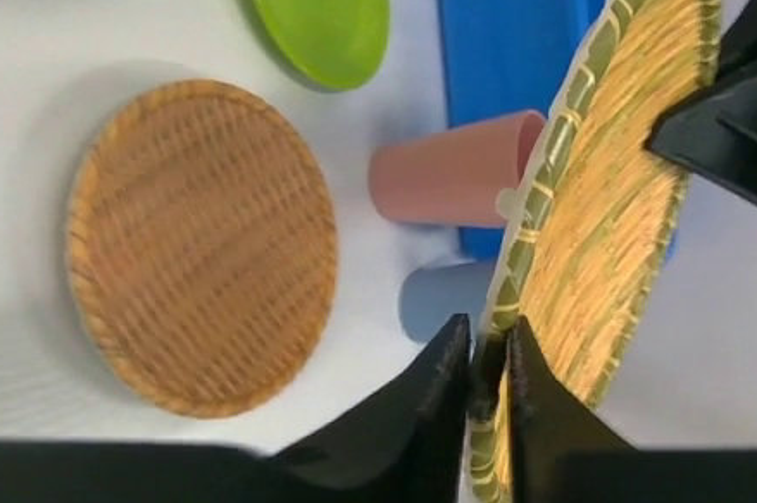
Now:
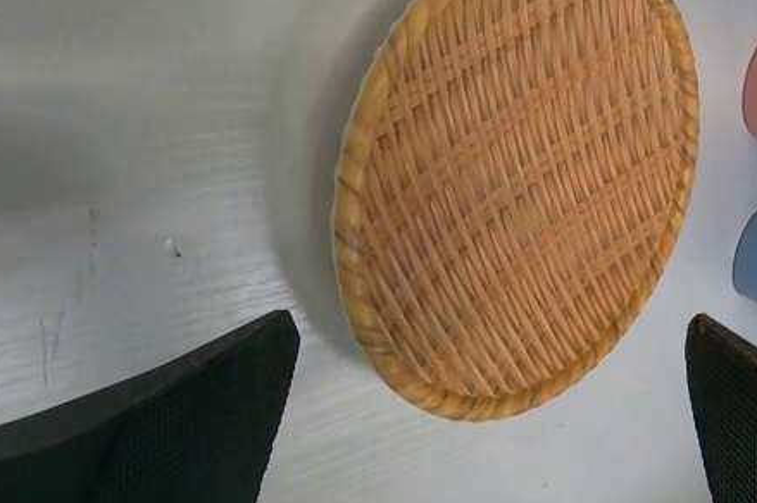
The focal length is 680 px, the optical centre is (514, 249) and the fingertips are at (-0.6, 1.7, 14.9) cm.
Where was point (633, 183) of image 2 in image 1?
[293, 247]
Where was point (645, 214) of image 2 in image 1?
[308, 269]
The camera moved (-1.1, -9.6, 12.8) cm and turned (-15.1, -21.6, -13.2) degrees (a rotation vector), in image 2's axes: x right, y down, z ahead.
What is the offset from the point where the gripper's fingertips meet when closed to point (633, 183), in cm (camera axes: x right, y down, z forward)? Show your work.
In image 1: (293, 247)
Lens distortion: small
Corrected for the turn = (293, 247) rotated by (15.1, 21.6, 13.2) degrees = (580, 46)
Parallax in y = 46 − 183 = -137 px
Pixels from centre = 46 − 249 = -203 px
Depth = (focal length × move down − pixels from centre × move ahead) ÷ parallax = (680 × (-9.6) − (-203) × 12.8) ÷ (-137) = (-6528 − (-2598.4)) ÷ (-137) = -3929.6 ÷ (-137) = 28.7 cm
Right of the camera = (x − centre x) × depth ÷ focal length = (633 − 514) × 28.7 ÷ 680 = 5.0 cm
Down from the camera = (y − centre y) × depth ÷ focal length = (183 − 249) × 28.7 ÷ 680 = -2.8 cm
Offset = (right, down, depth) − fingertips = (5.0, -2.8, 28.7) − (-0.6, 1.7, 14.9) = (5.6, -4.5, 13.8) cm
Is that point where the fingertips would close? no
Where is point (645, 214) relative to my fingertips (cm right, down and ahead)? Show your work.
In image 1: (308, 269)
Lens distortion: small
Corrected for the turn = (308, 269) rotated by (15.1, 21.6, 13.2) degrees = (589, 71)
Parallax in y = 71 − 214 = -143 px
Pixels from centre = 71 − 249 = -178 px
Depth = (focal length × move down − pixels from centre × move ahead) ÷ parallax = (680 × (-9.6) − (-178) × 12.8) ÷ (-143) = (-6528 − (-2278.4)) ÷ (-143) = -4249.6 ÷ (-143) = 29.7 cm
Right of the camera = (x − centre x) × depth ÷ focal length = (645 − 514) × 29.7 ÷ 680 = 5.7 cm
Down from the camera = (y − centre y) × depth ÷ focal length = (214 − 249) × 29.7 ÷ 680 = -1.5 cm
Offset = (right, down, depth) − fingertips = (5.7, -1.5, 29.7) − (-0.6, 1.7, 14.9) = (6.3, -3.2, 14.8) cm
Is that point where the fingertips would close? no
